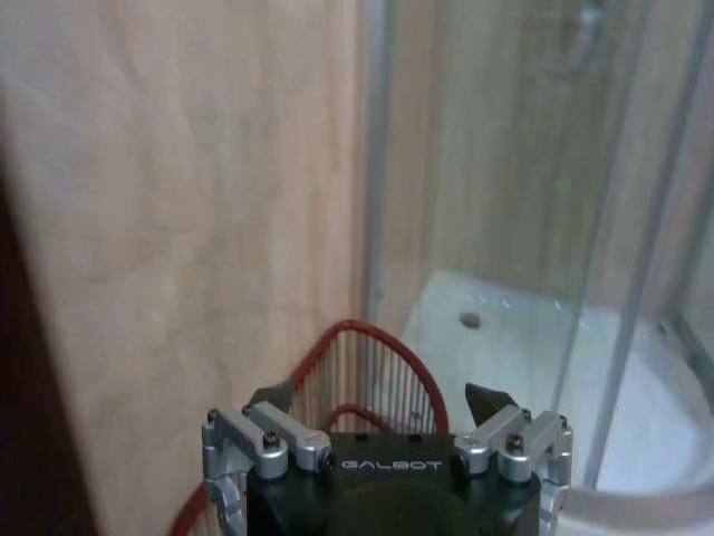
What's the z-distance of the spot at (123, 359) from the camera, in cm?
27.5 centimeters
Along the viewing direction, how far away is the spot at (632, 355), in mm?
589 millimeters
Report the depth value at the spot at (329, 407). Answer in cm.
64.6 centimeters
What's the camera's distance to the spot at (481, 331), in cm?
65.2 centimeters
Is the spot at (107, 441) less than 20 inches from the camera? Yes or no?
Yes
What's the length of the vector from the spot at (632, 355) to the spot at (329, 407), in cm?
50.7 centimeters
